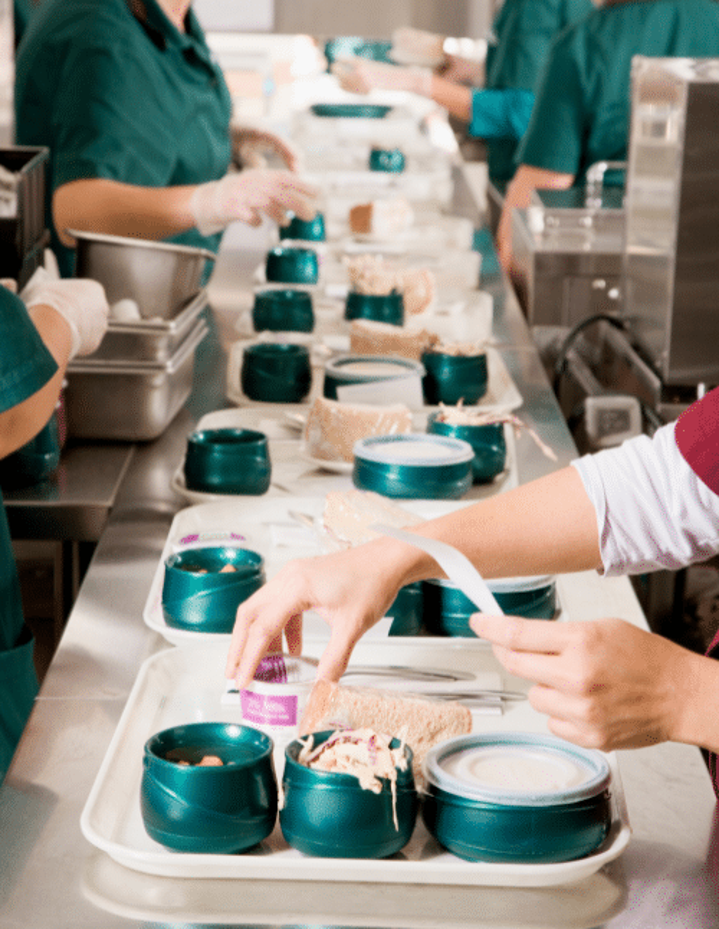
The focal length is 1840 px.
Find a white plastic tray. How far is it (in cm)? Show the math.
Pixel: (275, 860)
Endpoints: (107, 761), (629, 826)
Size in pixels = sqrt((629 - 107)^2 + (826 - 761)^2) = 526 px
Actual size ≈ 40.1 cm
Depth = focal length * actual size / size in pixels = 1840 * 40.1 / 526 = 140.3 cm
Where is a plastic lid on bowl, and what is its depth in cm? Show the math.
Pixel: (516, 770)
Endpoints: (424, 764), (610, 775)
Size in pixels = sqrt((610 - 424)^2 + (775 - 764)^2) = 186 px
Actual size ≈ 14.2 cm
Depth = focal length * actual size / size in pixels = 1840 * 14.2 / 186 = 140.5 cm
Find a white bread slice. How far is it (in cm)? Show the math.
Pixel: (386, 716)
Endpoints: (307, 703), (470, 731)
Size in pixels = sqrt((470 - 307)^2 + (731 - 703)^2) = 165 px
Actual size ≈ 13.2 cm
Depth = focal length * actual size / size in pixels = 1840 * 13.2 / 165 = 147.2 cm
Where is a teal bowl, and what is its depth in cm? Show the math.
Pixel: (521, 807)
Endpoints: (427, 791), (610, 807)
Size in pixels = sqrt((610 - 427)^2 + (807 - 791)^2) = 184 px
Actual size ≈ 13.4 cm
Depth = focal length * actual size / size in pixels = 1840 * 13.4 / 184 = 134.0 cm
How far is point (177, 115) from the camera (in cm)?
350.5
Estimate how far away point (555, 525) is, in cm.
167.9
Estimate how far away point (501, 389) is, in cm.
259.6
